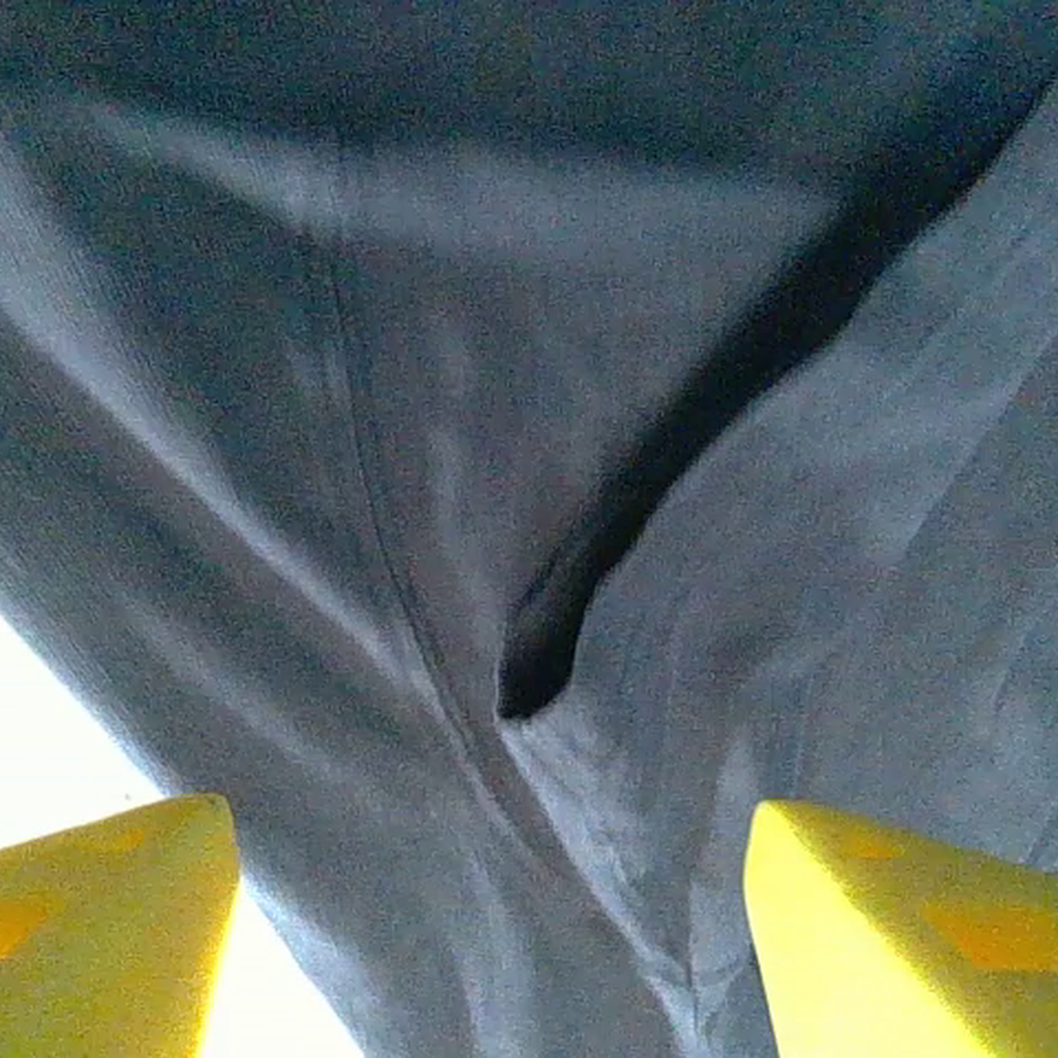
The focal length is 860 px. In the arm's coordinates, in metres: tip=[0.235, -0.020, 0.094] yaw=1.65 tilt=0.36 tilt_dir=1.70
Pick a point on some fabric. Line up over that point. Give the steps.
Fabric: pixel (525, 439)
Spot straight below the gripper: (336, 524)
Error right in the image ≈ 0.039 m
Error up in the image ≈ 0.012 m
Image right, in the arm's axes = (cos(yaw), sin(yaw)) = (cos(1.65), sin(1.65)) = (-0.079, 0.997)
Image up, in the arm's axes = (-sin(yaw), cos(yaw)) = (-0.997, -0.079)
Move = error right × image right + error up × image up = 0.039 × (-0.079, 0.997) + 0.012 × (-0.997, -0.079) = (-0.015, 0.038) m
Target = tip + move = (0.235, -0.020) + (-0.015, 0.038) = (0.220, 0.018) m
Distance to move = √((-0.015)² + 0.038²) = 0.041 m
Already lined up (within 0.02 m)? 0.041 ≥ 0.02, so no
